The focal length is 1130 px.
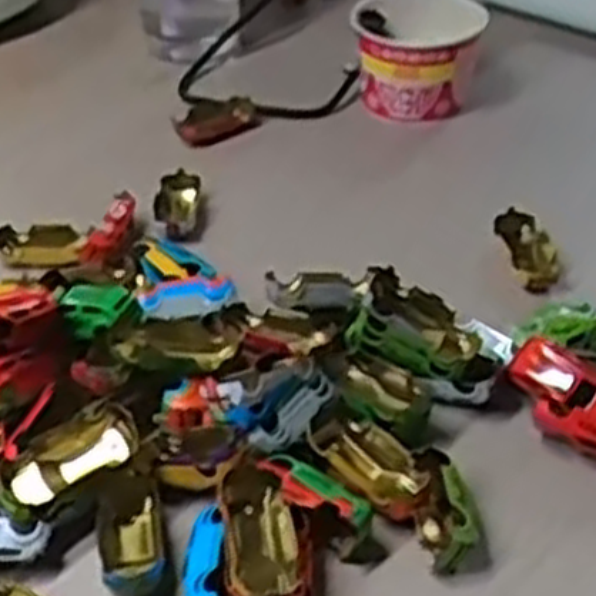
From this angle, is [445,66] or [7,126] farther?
[7,126]

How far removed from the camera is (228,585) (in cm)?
46.3

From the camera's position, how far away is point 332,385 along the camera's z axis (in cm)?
57.2

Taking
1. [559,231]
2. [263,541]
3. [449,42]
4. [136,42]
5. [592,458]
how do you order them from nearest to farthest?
[263,541]
[592,458]
[559,231]
[449,42]
[136,42]

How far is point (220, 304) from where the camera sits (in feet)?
2.061

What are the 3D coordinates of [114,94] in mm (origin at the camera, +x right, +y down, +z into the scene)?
(-142, -156, 896)

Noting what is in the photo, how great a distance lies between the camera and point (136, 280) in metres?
0.662

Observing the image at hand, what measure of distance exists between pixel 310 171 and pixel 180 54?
18.5cm

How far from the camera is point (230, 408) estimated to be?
53.8cm

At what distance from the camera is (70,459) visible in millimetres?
533

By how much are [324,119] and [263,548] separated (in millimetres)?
393

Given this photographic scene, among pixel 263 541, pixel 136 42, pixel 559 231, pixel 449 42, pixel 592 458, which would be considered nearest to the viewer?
pixel 263 541

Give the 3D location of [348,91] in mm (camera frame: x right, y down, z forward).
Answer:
(38, -152, 867)

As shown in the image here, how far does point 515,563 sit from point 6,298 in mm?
283

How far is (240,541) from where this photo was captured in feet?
1.593

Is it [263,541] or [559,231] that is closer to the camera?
[263,541]

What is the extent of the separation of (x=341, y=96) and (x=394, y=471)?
15.43 inches

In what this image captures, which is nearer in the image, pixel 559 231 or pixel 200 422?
pixel 200 422

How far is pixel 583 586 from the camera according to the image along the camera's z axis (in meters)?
0.507

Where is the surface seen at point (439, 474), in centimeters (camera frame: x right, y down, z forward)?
(6.6, 8.2, 52.5)

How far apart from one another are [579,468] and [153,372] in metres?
0.218

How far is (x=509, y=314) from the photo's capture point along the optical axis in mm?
674

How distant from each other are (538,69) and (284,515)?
461mm
